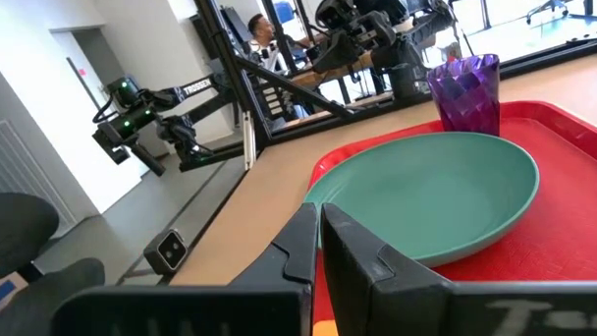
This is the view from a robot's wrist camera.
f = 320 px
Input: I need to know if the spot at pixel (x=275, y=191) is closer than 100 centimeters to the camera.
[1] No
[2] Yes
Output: [2]
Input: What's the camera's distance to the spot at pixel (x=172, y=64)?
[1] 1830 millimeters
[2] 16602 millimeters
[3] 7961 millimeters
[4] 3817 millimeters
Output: [4]
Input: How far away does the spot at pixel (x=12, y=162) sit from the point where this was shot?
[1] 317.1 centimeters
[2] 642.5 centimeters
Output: [1]
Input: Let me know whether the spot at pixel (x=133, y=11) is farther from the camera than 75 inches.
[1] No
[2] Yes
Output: [2]
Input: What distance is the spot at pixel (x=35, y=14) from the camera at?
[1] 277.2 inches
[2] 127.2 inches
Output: [2]
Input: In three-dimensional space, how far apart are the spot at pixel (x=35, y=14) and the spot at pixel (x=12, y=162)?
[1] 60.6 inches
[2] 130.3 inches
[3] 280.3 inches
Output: [1]
